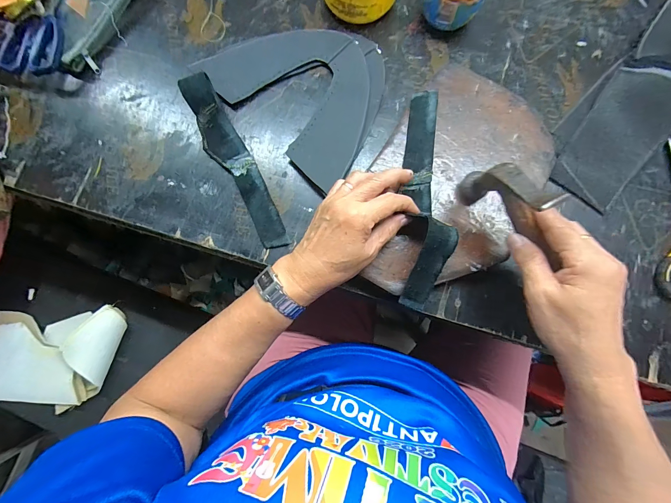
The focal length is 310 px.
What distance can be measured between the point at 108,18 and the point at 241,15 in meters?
0.162

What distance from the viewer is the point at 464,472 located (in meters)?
0.217

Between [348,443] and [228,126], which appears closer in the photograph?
[348,443]

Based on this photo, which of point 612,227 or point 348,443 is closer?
point 348,443

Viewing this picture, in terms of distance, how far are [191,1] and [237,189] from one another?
0.883 ft

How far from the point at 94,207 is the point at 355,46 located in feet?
1.201

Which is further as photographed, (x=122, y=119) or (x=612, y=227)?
(x=122, y=119)

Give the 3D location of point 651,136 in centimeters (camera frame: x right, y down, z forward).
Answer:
(35.9, -13.1, 34.9)

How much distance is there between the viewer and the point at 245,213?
0.354m

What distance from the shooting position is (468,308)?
0.333 m

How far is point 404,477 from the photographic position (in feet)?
0.652

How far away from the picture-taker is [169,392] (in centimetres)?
27.9

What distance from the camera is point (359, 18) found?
14.89 inches

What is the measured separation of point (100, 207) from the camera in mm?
358

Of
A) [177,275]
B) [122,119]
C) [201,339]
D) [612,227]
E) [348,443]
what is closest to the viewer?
[348,443]

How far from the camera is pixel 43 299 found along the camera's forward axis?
571 mm

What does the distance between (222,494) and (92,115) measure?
1.423ft

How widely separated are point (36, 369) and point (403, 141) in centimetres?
63.9

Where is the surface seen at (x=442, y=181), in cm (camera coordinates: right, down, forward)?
(11.8, -7.7, 33.8)

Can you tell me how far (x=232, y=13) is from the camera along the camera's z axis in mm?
400

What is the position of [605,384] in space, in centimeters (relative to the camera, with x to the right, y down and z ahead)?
(19.9, 9.8, 22.6)

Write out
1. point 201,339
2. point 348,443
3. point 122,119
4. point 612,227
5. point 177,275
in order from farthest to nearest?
point 177,275 → point 122,119 → point 612,227 → point 201,339 → point 348,443

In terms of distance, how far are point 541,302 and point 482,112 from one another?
0.227 meters
